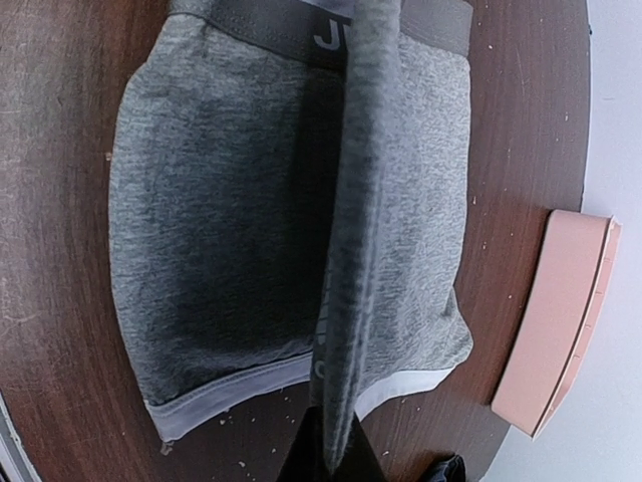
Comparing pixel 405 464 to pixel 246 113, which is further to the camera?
pixel 405 464

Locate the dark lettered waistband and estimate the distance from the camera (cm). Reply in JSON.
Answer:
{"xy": [291, 25], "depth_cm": 11.1}

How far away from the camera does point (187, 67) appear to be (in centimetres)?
9.5

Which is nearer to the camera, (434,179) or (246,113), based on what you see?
(246,113)

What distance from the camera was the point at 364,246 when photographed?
0.082m

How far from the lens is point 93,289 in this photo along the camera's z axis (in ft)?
0.336

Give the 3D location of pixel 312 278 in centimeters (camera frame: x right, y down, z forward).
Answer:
(-0.6, 1.6, 14.1)

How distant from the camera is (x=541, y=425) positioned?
35.5cm

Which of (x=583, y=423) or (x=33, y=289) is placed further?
(x=583, y=423)

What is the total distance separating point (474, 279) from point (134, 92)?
266 millimetres

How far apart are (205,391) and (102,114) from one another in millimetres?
113

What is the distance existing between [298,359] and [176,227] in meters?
0.083

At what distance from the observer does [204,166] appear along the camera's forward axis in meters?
0.109

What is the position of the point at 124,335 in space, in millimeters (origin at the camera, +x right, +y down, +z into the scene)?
(-73, 35, 106)

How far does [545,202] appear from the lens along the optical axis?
1.119ft

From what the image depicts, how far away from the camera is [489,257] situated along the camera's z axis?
26.9 cm

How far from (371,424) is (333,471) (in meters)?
0.189

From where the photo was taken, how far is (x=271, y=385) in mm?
148
